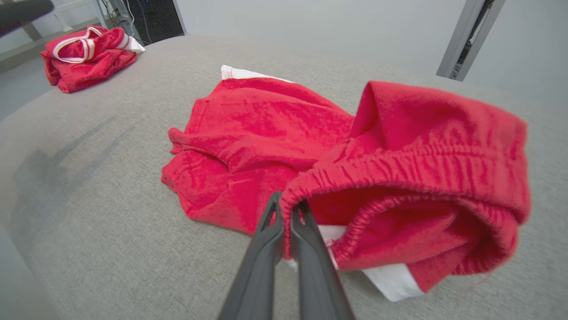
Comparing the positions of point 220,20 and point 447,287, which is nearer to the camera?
point 447,287

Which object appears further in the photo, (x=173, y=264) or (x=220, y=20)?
(x=220, y=20)

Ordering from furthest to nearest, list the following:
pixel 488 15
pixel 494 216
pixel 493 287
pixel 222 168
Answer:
pixel 488 15
pixel 222 168
pixel 493 287
pixel 494 216

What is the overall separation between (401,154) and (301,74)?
0.907 feet

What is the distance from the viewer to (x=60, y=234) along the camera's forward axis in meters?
0.190

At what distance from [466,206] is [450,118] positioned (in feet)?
0.105

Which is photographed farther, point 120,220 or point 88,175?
point 88,175

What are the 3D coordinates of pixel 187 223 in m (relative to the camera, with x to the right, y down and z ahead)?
(-0.078, 0.037, 0.178)

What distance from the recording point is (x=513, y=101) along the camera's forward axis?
0.850ft

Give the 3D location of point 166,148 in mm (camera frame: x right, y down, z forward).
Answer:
(-124, -30, 232)

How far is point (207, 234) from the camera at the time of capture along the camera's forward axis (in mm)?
171

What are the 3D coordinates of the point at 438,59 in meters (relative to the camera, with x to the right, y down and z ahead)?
(0.384, -0.291, 0.529)

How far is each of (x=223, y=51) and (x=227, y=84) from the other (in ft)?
0.635

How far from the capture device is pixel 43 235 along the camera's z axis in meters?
0.191

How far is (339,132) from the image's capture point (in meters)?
0.182

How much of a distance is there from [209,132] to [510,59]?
0.656m

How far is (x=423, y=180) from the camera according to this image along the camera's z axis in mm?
73

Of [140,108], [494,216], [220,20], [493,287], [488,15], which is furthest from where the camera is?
[220,20]

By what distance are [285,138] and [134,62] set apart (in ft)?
1.346

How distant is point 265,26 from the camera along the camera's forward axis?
0.722 metres

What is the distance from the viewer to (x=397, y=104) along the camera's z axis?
8.9 cm

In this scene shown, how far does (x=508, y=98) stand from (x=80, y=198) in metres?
0.503

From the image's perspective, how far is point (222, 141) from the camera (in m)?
0.189
